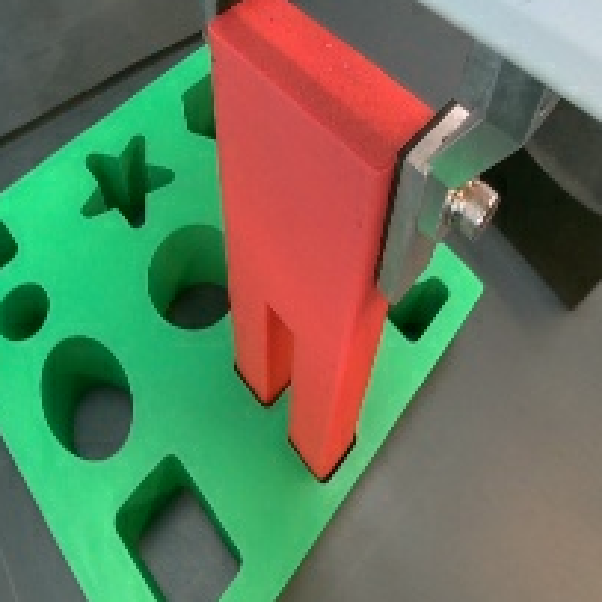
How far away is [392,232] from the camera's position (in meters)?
0.119

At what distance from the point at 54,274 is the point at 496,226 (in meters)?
0.306

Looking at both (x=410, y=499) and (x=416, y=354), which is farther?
(x=410, y=499)

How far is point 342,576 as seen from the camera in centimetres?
25.4

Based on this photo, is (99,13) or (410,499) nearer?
(410,499)

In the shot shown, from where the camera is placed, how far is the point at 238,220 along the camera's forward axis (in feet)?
0.539

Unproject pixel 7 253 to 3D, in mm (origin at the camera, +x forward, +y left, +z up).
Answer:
(272, 177, 21)

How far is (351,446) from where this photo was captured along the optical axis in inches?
8.92

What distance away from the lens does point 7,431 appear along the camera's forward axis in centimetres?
21.4

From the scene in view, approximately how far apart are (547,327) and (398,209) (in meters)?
0.261

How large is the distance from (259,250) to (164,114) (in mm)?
171

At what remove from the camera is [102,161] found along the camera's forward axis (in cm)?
28.3

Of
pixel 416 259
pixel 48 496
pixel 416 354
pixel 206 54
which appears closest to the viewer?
pixel 416 259

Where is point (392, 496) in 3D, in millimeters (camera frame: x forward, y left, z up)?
(272, -53, -85)

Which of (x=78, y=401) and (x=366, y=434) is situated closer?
(x=366, y=434)

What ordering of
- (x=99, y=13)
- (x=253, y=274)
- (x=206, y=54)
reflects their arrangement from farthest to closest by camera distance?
(x=99, y=13), (x=206, y=54), (x=253, y=274)

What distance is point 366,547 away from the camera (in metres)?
0.261

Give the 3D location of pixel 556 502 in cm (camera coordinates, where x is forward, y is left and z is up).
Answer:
(28.0, -15.0, -8.9)

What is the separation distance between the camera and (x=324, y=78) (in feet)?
0.391

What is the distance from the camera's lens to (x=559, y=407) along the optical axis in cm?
30.4

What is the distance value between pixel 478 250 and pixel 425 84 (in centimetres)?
13.5

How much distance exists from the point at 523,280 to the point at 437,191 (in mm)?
272
